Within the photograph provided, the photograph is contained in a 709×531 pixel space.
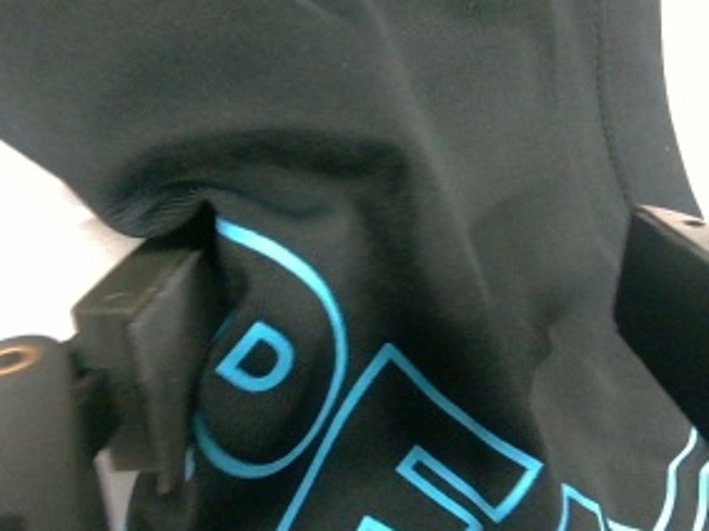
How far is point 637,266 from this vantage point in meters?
0.096

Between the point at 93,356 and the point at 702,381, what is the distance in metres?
0.085

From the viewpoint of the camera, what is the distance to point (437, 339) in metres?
0.096

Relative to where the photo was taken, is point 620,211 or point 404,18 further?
point 620,211

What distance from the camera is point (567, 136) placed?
13.1cm

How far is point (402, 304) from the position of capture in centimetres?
9.5

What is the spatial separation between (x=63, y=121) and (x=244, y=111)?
27 millimetres

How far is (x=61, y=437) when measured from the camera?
0.182 ft

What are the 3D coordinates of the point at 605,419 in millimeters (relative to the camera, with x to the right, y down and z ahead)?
(65, 40, 136)

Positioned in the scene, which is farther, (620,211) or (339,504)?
(620,211)

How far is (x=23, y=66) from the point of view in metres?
0.083

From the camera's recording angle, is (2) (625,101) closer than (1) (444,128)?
No

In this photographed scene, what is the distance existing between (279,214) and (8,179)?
48mm

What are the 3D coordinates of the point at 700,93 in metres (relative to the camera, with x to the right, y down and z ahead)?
(0.117, -0.058, 0.175)

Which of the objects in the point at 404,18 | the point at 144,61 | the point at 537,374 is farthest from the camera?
the point at 537,374

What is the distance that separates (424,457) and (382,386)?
0.015 meters

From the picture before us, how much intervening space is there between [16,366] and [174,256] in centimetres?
2.5

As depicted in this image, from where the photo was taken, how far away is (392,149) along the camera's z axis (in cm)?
9.2

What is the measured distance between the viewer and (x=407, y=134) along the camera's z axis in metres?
0.093

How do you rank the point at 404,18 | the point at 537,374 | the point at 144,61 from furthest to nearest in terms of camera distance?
the point at 537,374 → the point at 404,18 → the point at 144,61

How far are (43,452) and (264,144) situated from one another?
52mm

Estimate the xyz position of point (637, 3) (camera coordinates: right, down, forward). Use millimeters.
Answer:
(78, -72, 143)

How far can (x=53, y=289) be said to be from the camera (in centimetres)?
9.9
